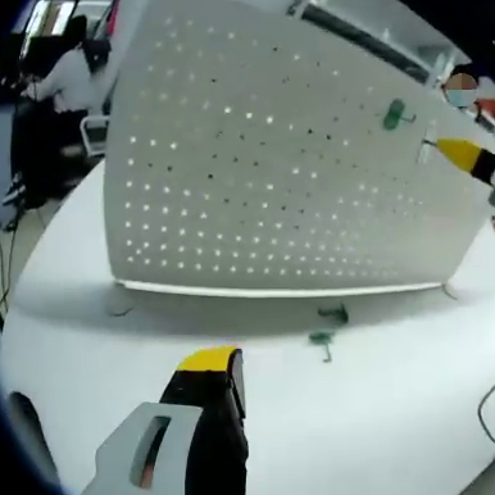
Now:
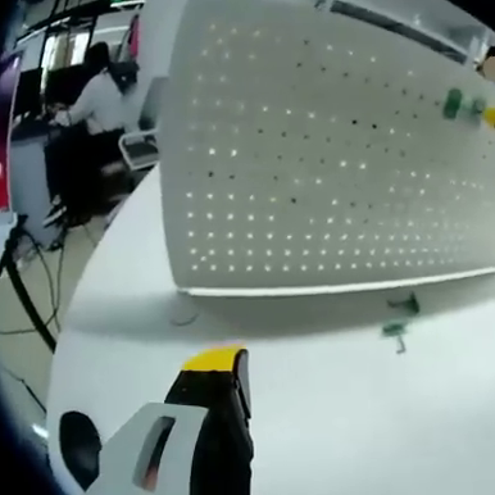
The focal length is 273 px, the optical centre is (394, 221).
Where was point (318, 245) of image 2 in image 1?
[251, 248]
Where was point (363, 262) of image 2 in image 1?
[294, 268]
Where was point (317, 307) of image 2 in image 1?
[245, 310]
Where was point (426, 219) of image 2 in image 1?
[359, 230]
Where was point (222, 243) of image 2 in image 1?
[156, 236]
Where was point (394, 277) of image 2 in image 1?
[326, 286]
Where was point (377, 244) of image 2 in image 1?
[311, 252]
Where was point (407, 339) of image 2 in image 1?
[333, 348]
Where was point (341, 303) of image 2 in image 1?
[270, 308]
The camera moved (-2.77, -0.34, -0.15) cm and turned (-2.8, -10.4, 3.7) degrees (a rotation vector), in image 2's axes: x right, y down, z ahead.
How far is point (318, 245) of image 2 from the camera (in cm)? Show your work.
Match in image 1: (251, 248)
Lens distortion: too large to triangulate
Depth by eye ≈ 35.8 cm
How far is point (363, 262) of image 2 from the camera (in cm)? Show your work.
Match in image 1: (294, 268)
Lens distortion: too large to triangulate
Depth by eye ≈ 41.3 cm
